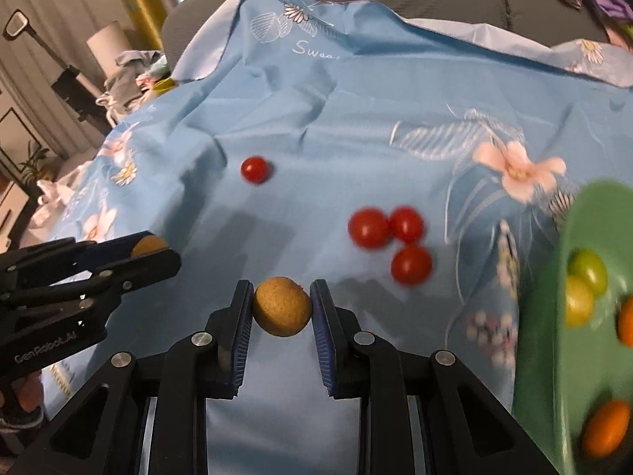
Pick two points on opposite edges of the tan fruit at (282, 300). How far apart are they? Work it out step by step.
Physical span ~ 2.6 cm
Edge pixels: (282, 276), (282, 337)
Span in pixels = 337 - 276 = 61 px
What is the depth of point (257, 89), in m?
0.392
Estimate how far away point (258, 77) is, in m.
0.403
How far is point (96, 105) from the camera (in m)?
1.033
